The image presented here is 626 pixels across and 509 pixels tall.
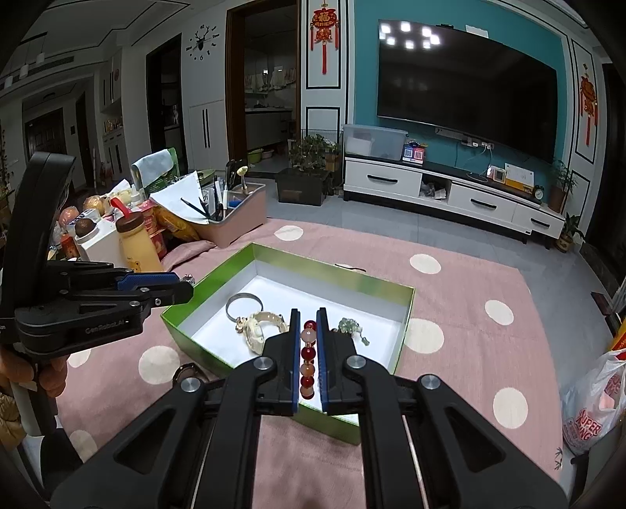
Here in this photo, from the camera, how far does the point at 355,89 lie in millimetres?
1680

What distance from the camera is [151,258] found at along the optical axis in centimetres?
40.8

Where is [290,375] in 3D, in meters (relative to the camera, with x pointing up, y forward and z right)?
(-0.040, 0.072, -0.006)

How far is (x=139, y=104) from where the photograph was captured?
7.922 ft

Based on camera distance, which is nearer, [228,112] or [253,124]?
[228,112]

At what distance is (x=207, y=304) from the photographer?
33.8cm

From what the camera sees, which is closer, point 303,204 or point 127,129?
point 303,204

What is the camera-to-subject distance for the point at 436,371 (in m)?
0.268

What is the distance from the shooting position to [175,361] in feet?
0.918

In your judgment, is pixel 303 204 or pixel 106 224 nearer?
pixel 106 224

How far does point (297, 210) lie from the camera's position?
5.852 ft

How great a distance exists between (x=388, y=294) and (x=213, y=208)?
0.432 metres

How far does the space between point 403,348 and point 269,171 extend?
2777 mm

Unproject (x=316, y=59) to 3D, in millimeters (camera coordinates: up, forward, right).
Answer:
(1715, 1609, 59)

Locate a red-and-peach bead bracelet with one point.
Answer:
(307, 352)

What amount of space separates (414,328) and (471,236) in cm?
158.0

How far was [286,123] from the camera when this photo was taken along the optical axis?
3.539 metres

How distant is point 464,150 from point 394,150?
0.669 metres
